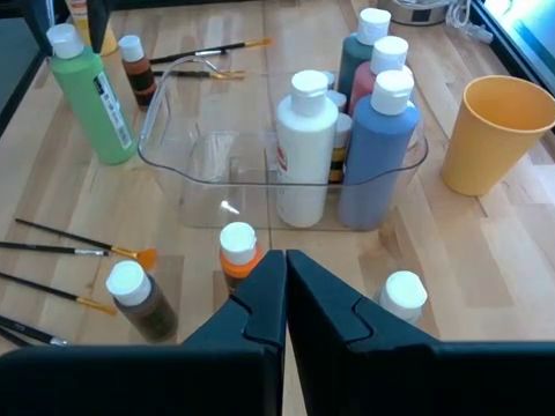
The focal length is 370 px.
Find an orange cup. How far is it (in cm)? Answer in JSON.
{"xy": [498, 131], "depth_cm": 32.5}
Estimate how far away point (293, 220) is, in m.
0.384
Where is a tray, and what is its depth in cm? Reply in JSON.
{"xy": [177, 173], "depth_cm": 33.9}
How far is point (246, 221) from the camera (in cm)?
40.3
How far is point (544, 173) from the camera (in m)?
0.423
